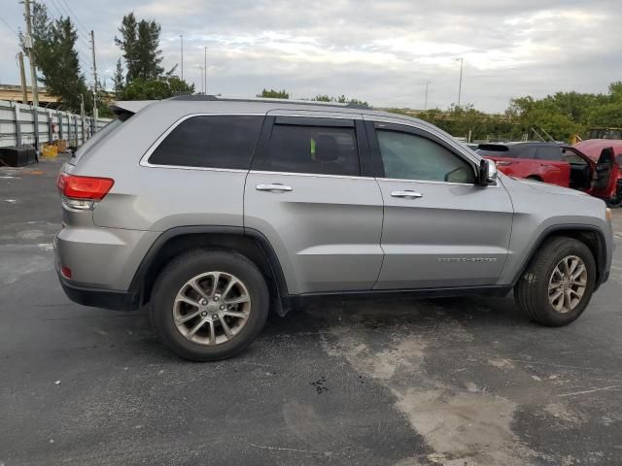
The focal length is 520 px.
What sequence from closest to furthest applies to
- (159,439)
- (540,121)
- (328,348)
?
1. (159,439)
2. (328,348)
3. (540,121)

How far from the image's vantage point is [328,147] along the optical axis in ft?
12.6

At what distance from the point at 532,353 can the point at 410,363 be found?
1042mm

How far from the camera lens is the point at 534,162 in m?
12.1

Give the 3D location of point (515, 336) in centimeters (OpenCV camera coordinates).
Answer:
(175, 89, 443)

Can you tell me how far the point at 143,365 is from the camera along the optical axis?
3660mm

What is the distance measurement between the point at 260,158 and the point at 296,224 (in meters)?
0.54

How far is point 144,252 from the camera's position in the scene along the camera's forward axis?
134 inches

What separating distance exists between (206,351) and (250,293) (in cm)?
52

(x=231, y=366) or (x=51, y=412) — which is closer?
(x=51, y=412)

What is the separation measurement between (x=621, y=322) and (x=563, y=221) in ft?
4.35

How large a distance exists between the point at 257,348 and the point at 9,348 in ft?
6.02

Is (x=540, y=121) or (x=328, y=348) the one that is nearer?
(x=328, y=348)

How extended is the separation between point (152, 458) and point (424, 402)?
5.46 feet

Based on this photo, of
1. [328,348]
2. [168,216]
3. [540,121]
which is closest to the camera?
[168,216]

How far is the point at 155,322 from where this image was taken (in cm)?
354

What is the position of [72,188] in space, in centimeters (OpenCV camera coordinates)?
(-156, -29, 338)

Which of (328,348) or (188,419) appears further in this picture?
(328,348)

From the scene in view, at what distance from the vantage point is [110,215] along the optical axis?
3354 millimetres

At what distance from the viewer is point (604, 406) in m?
3.30

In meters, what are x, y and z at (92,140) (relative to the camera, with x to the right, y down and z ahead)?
(-1.63, -0.69, 3.86)

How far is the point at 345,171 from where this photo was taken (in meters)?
3.82

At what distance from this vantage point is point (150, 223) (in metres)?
3.39
